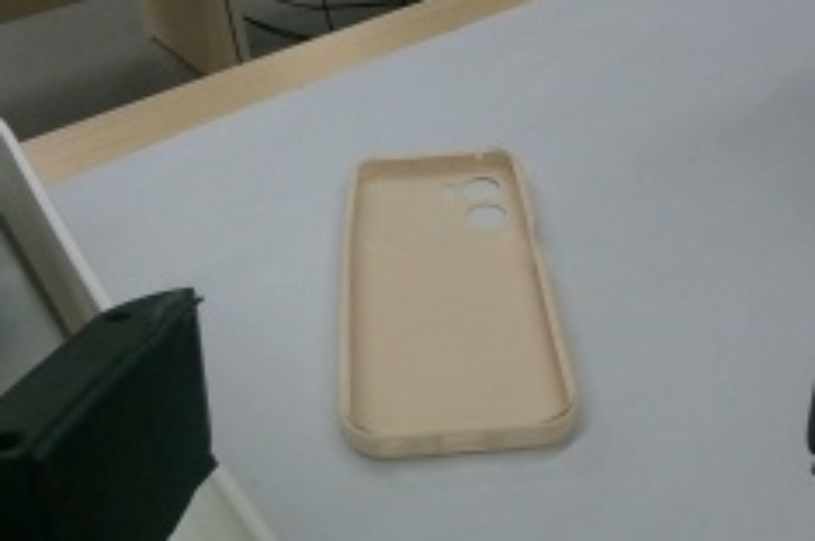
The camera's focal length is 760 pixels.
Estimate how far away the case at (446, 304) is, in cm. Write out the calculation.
Real size ~ 8.4 cm
Endpoints: (340, 312), (551, 297)
Apparent size = sqrt((551 - 340)**2 + (312 - 297)**2) = 212 px
Distance from the camera = focal length * real size / apparent size = 760 * 8.4 / 212 = 30.1 cm
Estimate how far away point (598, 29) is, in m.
0.499
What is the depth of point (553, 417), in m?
0.251
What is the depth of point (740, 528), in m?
0.227
